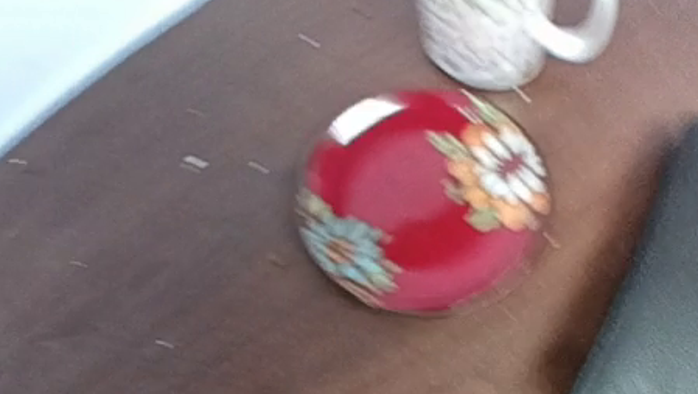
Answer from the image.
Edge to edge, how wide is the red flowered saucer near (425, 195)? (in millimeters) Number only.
162
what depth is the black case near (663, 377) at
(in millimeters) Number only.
226
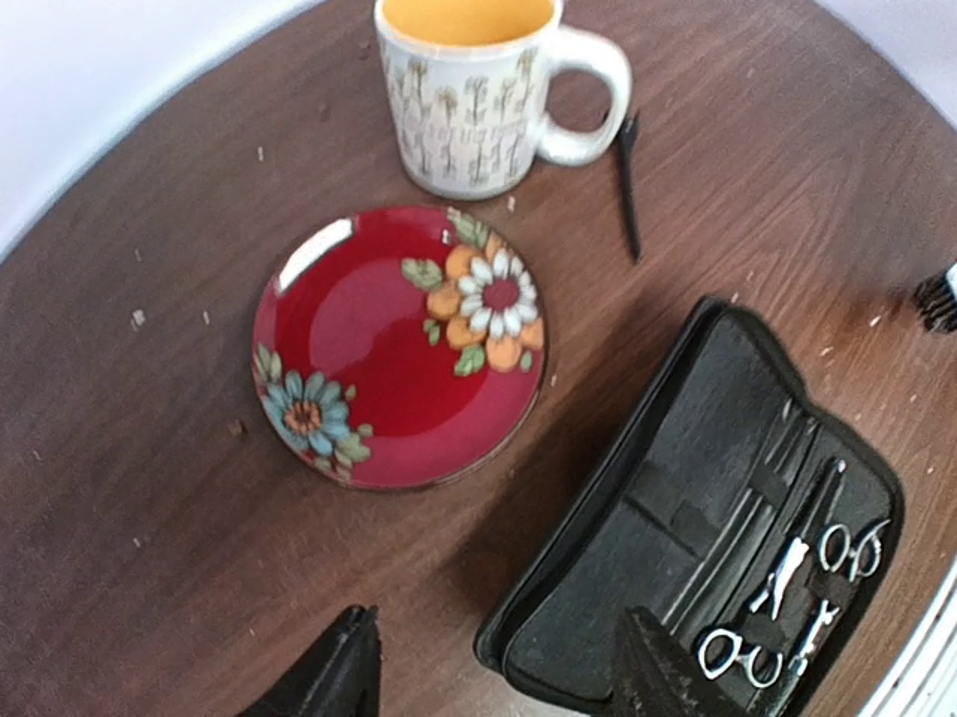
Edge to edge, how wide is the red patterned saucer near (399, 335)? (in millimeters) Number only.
156
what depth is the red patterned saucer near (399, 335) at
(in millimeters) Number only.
267
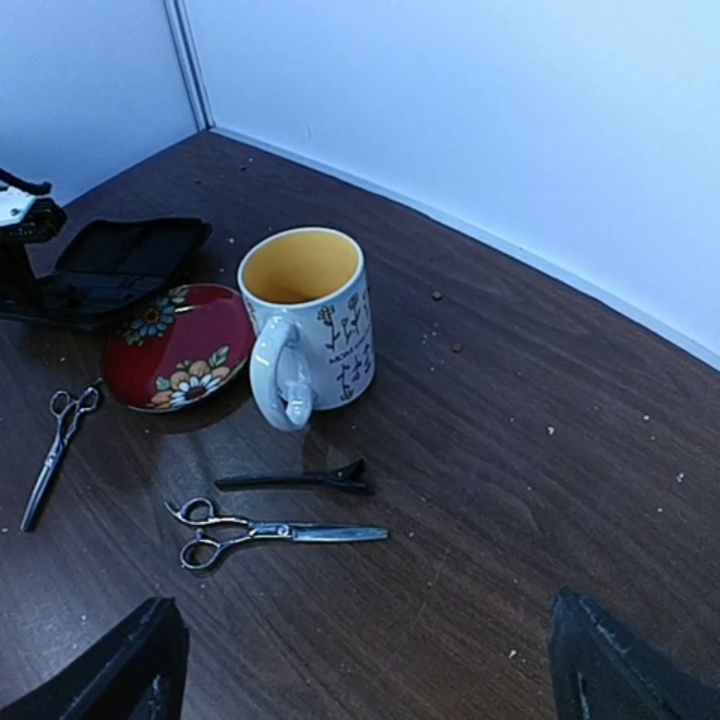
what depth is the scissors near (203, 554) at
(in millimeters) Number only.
334
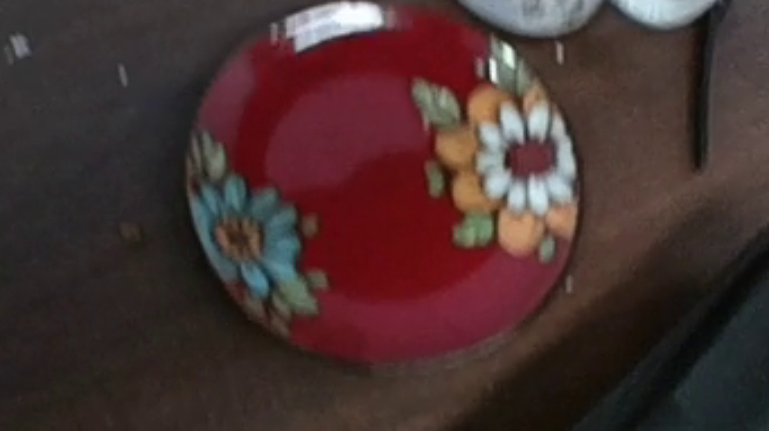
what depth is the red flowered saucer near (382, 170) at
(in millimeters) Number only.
306
